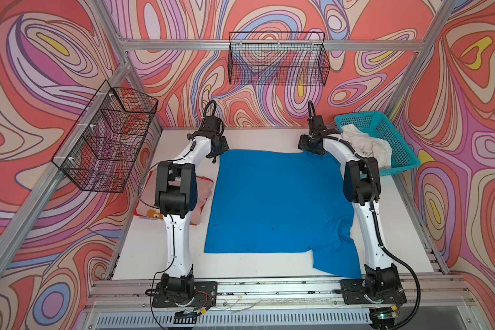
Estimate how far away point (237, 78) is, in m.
1.072
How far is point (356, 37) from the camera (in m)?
0.936
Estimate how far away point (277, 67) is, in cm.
103.3
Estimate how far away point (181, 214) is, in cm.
59.7
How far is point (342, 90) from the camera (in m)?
1.123
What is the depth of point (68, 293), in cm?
66.6
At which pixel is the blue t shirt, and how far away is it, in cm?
(299, 202), 96.3 cm
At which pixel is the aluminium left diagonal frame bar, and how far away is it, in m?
(40, 205), 0.564 m
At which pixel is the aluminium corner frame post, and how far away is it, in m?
(138, 79), 1.030 m
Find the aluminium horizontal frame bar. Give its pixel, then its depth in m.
(228, 45), 0.893 m
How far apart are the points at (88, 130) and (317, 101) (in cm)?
95.3
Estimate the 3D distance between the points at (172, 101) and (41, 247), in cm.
75.2
